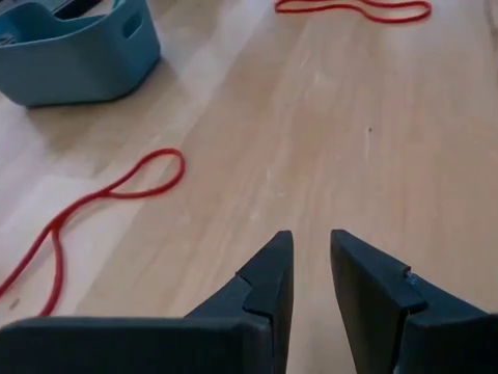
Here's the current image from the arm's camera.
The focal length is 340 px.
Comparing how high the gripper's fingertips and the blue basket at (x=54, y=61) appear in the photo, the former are lower.
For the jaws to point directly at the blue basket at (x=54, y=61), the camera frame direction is up.
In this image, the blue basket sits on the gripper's left.
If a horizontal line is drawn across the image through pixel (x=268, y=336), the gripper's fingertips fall above it.
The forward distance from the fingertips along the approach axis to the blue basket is 6.6 inches.
